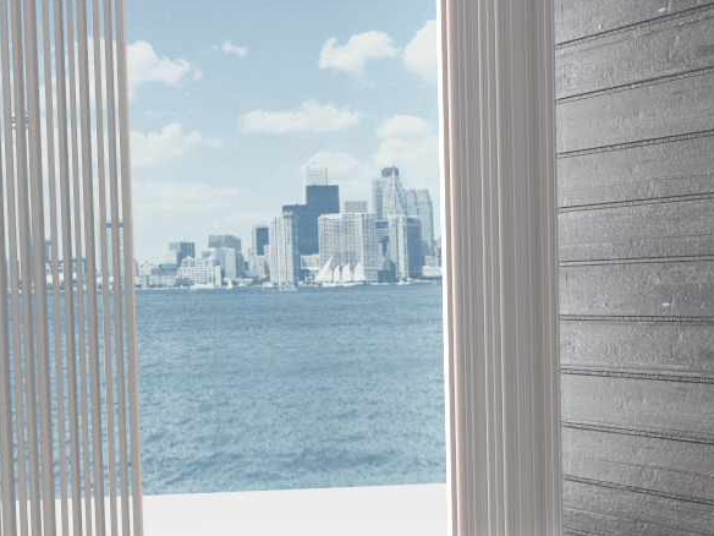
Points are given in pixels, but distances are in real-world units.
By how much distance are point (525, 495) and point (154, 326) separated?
2883 cm

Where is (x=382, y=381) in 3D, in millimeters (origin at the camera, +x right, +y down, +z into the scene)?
(739, 3345, 31942)

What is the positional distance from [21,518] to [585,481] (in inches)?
50.1

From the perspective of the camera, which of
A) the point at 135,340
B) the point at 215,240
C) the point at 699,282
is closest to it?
the point at 699,282

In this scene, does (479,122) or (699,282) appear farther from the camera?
(479,122)

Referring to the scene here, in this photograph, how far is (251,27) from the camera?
3170 cm

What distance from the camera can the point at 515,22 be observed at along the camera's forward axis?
315cm

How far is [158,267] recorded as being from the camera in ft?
103

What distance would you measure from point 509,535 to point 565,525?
0.57 meters

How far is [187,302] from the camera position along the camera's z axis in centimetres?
3135

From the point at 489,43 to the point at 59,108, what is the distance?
4.25 ft

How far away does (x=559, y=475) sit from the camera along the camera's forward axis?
326 centimetres

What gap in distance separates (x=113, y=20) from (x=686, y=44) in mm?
30697

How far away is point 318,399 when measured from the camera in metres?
31.7

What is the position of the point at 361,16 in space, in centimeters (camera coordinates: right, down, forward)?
(11, -728, 3206)

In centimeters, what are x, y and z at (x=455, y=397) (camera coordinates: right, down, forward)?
(28, 36, 304)

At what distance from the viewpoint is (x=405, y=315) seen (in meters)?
32.0

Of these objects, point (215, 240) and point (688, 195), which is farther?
point (215, 240)

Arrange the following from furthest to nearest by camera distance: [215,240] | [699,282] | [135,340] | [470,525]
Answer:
1. [215,240]
2. [470,525]
3. [135,340]
4. [699,282]

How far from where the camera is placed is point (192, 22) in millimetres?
31505

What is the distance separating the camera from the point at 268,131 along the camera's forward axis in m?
31.7

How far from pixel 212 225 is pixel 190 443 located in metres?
6.38

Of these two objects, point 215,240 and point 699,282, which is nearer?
point 699,282
